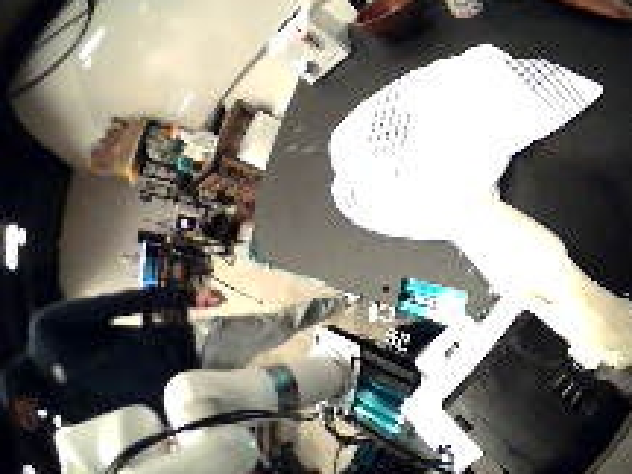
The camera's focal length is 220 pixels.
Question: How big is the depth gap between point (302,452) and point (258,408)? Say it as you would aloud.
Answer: One hundred ten centimetres.

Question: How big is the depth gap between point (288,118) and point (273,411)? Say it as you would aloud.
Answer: Forty-five centimetres.

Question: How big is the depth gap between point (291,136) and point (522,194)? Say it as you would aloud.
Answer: Forty-eight centimetres.

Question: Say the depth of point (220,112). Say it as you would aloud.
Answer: One hundred forty-six centimetres.

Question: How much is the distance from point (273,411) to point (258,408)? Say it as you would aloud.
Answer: Two centimetres.

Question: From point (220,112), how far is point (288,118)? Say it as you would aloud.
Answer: One hundred six centimetres.

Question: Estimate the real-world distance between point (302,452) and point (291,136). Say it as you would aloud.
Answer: Two hundred twenty-two centimetres.

